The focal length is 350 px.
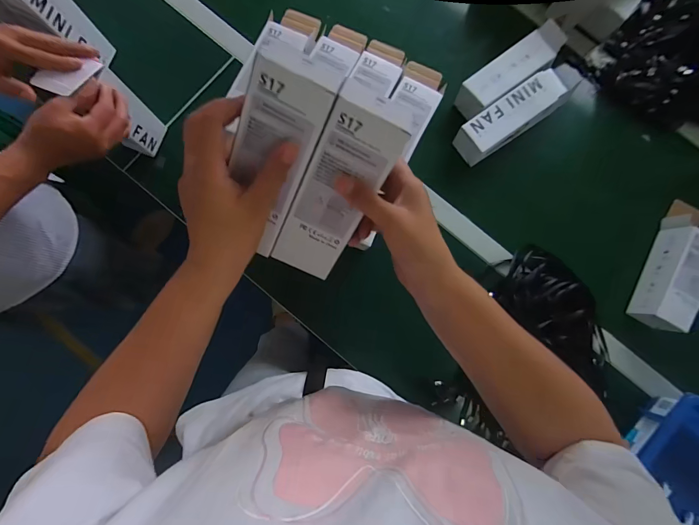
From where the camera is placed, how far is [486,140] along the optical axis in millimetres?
605

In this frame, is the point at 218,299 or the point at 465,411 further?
the point at 465,411

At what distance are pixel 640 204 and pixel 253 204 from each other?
0.778 m

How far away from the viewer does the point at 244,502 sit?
19.5 cm

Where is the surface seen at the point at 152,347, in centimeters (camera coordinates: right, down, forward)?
(-16.6, 7.2, 29.8)

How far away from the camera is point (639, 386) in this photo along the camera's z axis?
628mm

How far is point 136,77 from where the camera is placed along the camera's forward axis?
3.746ft

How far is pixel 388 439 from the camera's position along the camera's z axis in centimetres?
25.3

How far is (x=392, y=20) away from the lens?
0.696 m

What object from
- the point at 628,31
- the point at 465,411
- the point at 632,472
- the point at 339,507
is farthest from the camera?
the point at 628,31

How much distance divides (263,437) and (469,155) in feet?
1.889

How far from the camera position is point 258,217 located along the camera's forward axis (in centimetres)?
29.1

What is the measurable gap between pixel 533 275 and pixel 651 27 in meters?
0.550

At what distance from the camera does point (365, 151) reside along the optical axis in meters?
0.279

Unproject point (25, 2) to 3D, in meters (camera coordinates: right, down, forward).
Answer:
(-0.456, -0.365, 0.496)

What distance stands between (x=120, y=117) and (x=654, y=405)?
956 mm

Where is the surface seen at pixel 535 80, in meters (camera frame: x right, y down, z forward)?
(0.327, -0.319, 0.620)

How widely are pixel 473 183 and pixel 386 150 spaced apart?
483 millimetres

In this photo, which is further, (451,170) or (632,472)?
(451,170)

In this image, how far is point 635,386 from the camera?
63.2 cm

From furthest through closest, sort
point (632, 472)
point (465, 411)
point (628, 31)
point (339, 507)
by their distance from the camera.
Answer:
point (628, 31) → point (465, 411) → point (632, 472) → point (339, 507)

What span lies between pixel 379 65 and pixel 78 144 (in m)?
0.421
